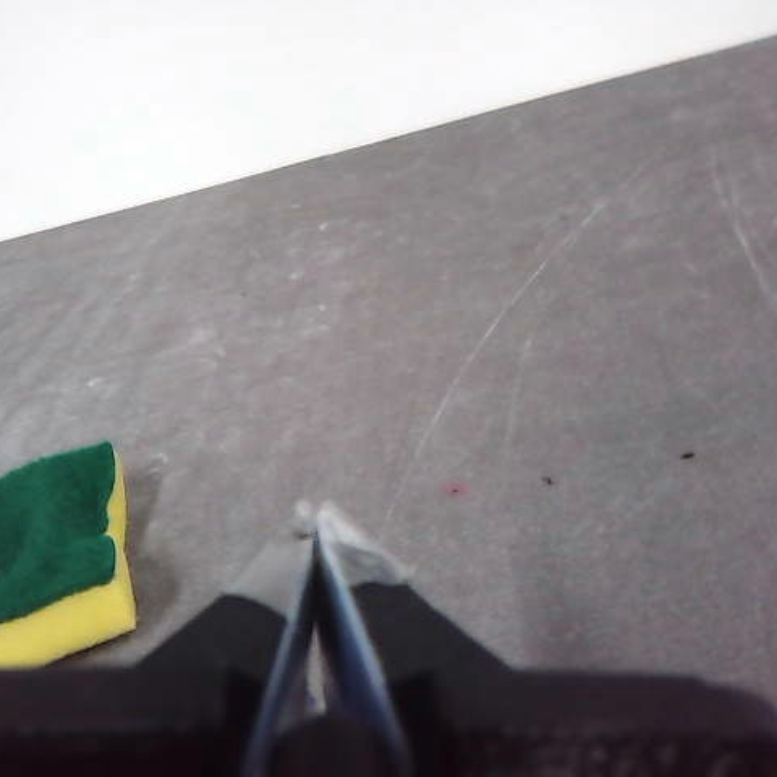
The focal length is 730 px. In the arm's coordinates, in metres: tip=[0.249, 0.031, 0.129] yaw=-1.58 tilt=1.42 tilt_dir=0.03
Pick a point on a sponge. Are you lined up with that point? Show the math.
Sponge: pixel (46, 557)
Spot straight below the gripper: below the picture
Gap right in the picture: about -0.132 m
Gap up in the picture: about 0.115 m
Picture right, in the arm's axes = (cos(yaw), sin(yaw)) = (cos(-1.58), sin(-1.58)) = (-0.009, -1.000)
Picture up, in the arm's axes = (-sin(yaw), cos(yaw)) = (1.000, -0.009)
Move = gap right * picture right + gap up * picture up = -0.132 * (-0.009, -1.000) + 0.115 * (1.000, -0.009) = (0.116, 0.131) m
Target = tip + move = (0.249, 0.031) + (0.116, 0.131) = (0.365, 0.162) m
Distance to move = sqrt(0.116^2 + 0.131^2) = 0.175 m
Lined up (within 0.02 m)? 0.175 >= 0.02, so no
